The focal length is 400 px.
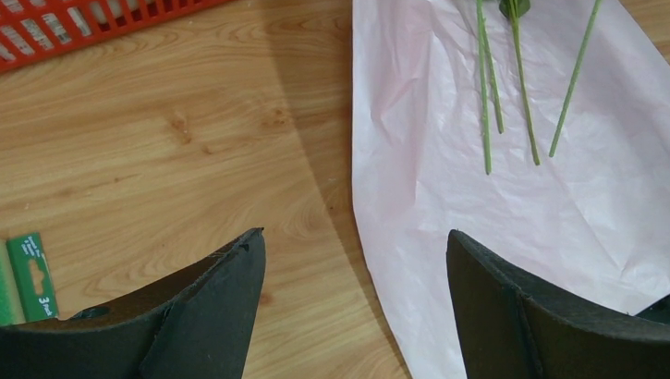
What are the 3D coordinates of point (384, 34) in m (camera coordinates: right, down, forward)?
(0.044, -0.137, 0.351)

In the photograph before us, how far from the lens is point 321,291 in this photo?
35.2cm

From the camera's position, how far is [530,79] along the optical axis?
476mm

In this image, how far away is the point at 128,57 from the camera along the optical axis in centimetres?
37.9

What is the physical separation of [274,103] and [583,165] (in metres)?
0.36

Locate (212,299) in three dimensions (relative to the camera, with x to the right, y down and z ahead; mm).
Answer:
(-28, 26, 94)

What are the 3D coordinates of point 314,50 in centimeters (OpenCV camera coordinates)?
(-2.1, -14.8, 42.7)

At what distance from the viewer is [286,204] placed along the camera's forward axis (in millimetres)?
369

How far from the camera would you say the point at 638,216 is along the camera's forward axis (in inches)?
16.98

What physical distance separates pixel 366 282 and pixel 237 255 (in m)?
0.26

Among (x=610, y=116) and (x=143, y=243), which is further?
(x=610, y=116)

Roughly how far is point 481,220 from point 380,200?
125mm

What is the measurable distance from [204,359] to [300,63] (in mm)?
368

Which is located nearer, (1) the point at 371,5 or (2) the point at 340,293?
(1) the point at 371,5

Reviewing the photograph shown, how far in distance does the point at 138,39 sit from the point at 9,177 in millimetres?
162

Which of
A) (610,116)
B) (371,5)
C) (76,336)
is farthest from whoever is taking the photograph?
(610,116)

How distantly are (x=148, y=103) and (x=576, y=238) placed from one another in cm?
45.6

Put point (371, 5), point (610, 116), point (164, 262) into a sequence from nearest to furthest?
point (371, 5)
point (164, 262)
point (610, 116)

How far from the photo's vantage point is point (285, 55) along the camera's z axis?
1.367ft

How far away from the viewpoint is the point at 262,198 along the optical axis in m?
0.37

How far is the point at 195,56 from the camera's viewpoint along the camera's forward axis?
395 mm

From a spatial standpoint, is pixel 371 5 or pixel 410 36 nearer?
pixel 371 5

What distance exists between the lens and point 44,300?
0.31 meters
